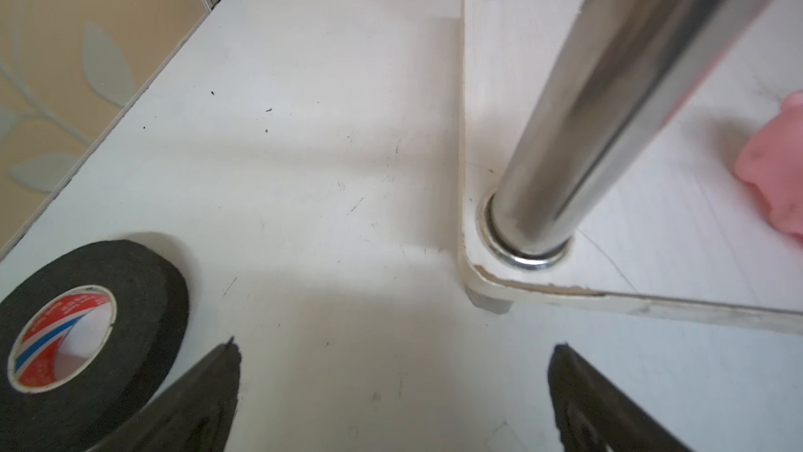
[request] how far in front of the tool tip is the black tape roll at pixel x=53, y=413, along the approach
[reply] Close to 1.0 centimeters.
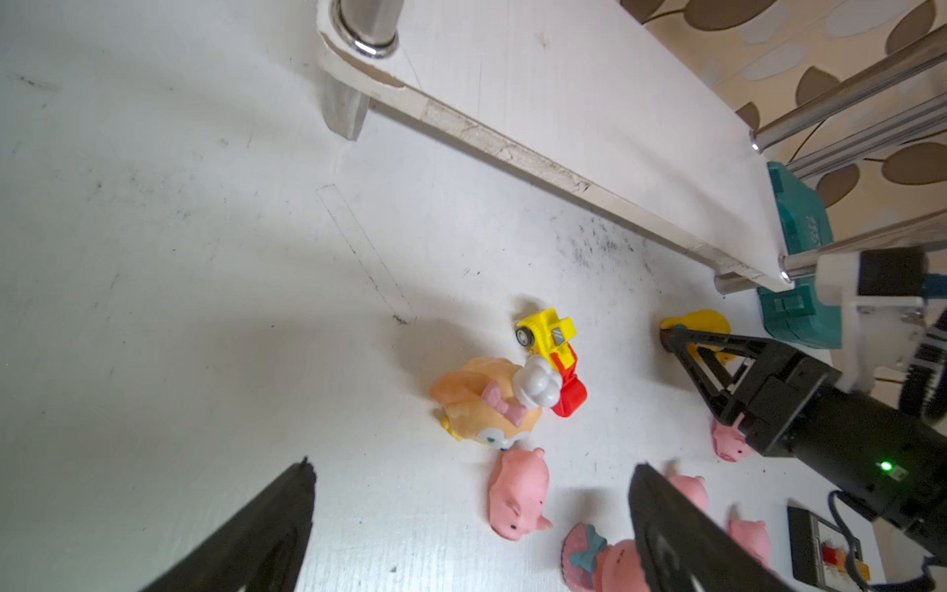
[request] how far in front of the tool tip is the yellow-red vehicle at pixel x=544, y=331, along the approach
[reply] Close to 12.7 centimeters.
